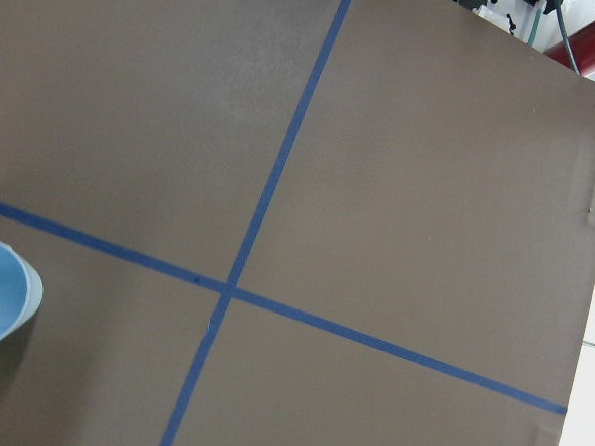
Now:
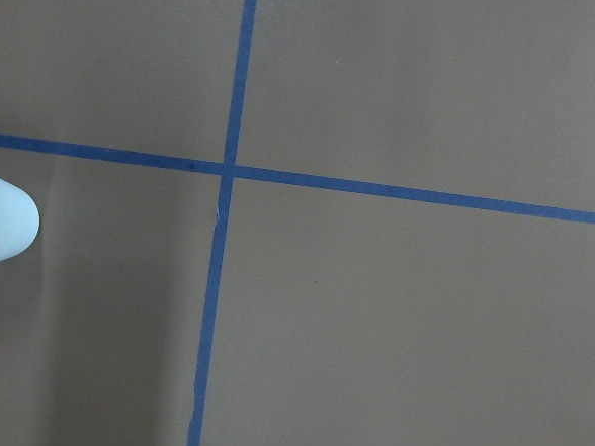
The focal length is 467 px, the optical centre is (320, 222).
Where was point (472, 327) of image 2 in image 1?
[416, 419]
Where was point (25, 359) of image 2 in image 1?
[16, 369]
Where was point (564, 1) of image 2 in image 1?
[543, 165]
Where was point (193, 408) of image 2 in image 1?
[159, 445]
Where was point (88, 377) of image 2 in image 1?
[70, 397]
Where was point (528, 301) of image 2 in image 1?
[466, 406]
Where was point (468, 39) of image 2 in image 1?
[464, 177]
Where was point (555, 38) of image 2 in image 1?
[530, 193]
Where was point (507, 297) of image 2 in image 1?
[450, 399]
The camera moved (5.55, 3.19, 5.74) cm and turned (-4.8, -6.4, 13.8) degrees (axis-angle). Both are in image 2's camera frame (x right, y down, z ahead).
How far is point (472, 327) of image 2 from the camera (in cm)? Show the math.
Match in image 1: (416, 419)
Lens distortion: small
Corrected for the turn = (416, 419) rotated by (4.8, 6.4, -13.8) degrees = (508, 346)
Disparity in x = 508 - 472 = 36 px
Pixels from centre = 508 - 320 = 188 px
Depth = (focal length * move right - pixels from centre * move ahead) / disparity = (467 * 5.55 - 188 * 5.74) / 36 = (2591.85 - 1079.12) / 36 = 1512.73 / 36 = 42.0 cm
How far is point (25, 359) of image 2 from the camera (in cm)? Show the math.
Match in image 1: (16, 369)
Lens distortion: small
Corrected for the turn = (16, 369) rotated by (4.8, 6.4, -13.8) degrees = (127, 376)
Disparity in x = 127 - 25 = 102 px
Pixels from centre = 127 - 320 = -193 px
Depth = (focal length * move right - pixels from centre * move ahead) / disparity = (467 * 5.55 - (-193) * 5.74) / 102 = (2591.85 - (-1107.82)) / 102 = 3699.67 / 102 = 36.3 cm
